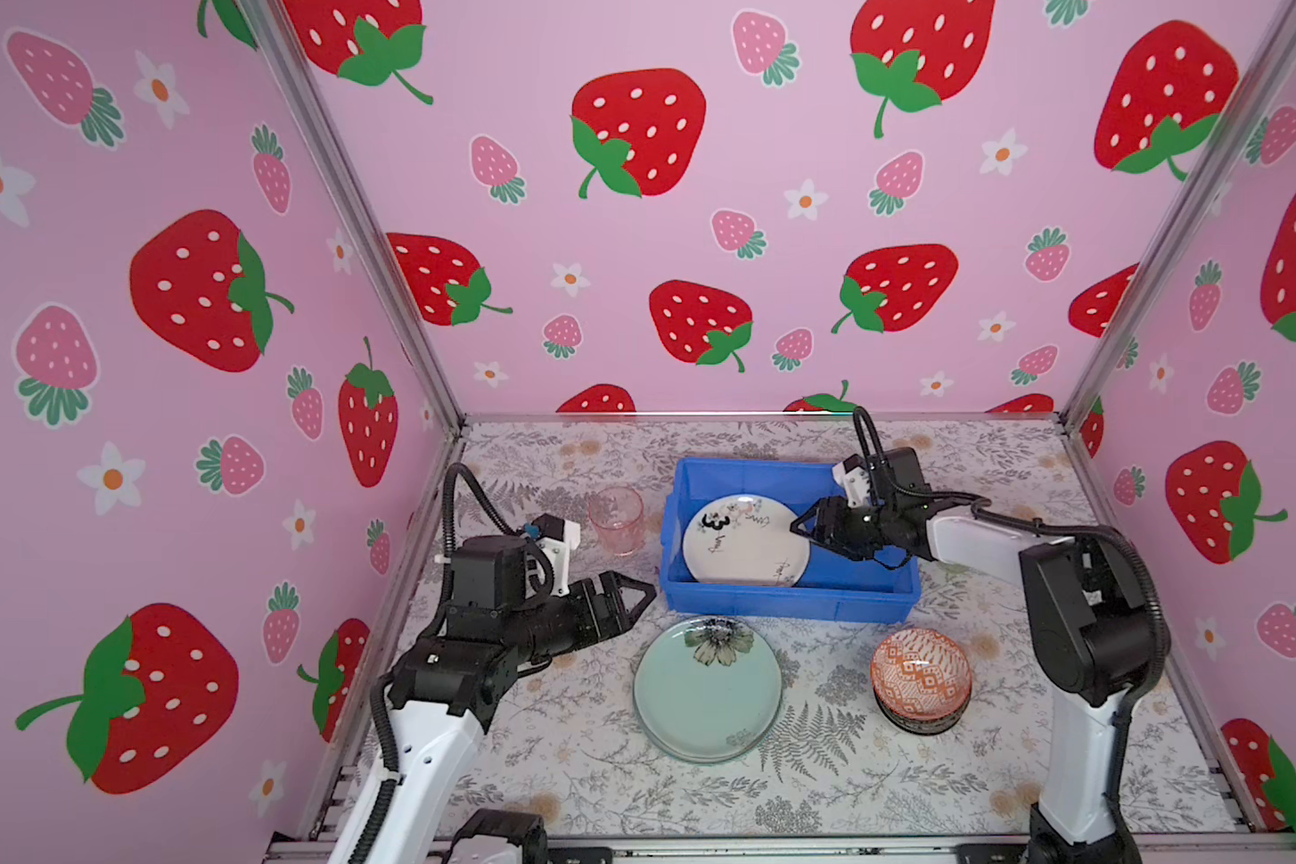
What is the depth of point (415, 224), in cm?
97.4
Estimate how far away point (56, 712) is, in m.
0.54
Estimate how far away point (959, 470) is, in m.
1.17
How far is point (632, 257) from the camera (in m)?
1.03
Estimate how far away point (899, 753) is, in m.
0.85
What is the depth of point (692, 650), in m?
0.93
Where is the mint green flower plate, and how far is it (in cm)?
(706, 690), 89.3 cm
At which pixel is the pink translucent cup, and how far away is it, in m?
(619, 519), 1.089 m
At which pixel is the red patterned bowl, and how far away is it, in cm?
(922, 677), 83.9 cm
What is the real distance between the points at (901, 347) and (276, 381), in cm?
94.6
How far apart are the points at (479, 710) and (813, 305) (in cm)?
83.0
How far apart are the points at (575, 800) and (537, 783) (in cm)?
5.4
